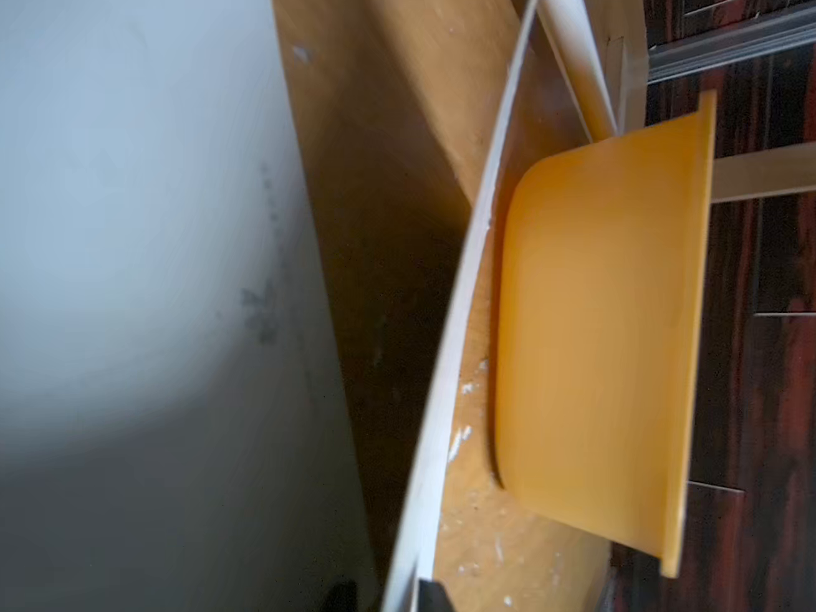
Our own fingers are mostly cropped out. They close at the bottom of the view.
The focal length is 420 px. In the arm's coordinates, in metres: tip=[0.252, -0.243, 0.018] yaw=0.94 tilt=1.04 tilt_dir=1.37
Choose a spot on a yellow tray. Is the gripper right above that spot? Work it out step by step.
Yellow tray: pixel (607, 226)
Going straight down, the gripper lands at: (354, 593)
Error right in the image ≈ 0.081 m
Error up in the image ≈ 0.088 m
Image right, in the arm's axes = (cos(yaw), sin(yaw)) = (cos(0.94), sin(0.94)) = (0.590, 0.808)
Image up, in the arm's axes = (-sin(yaw), cos(yaw)) = (-0.808, 0.590)
Move = error right × image right + error up × image up = 0.081 × (0.590, 0.808) + 0.088 × (-0.808, 0.590) = (-0.023, 0.117) m
Goal = tip + move = (0.252, -0.243) + (-0.023, 0.117) = (0.229, -0.126) m
Length of the move = √((-0.023)² + 0.117²) = 0.119 m
Lined up (within 0.02 m)? 0.119 ≥ 0.02, so no
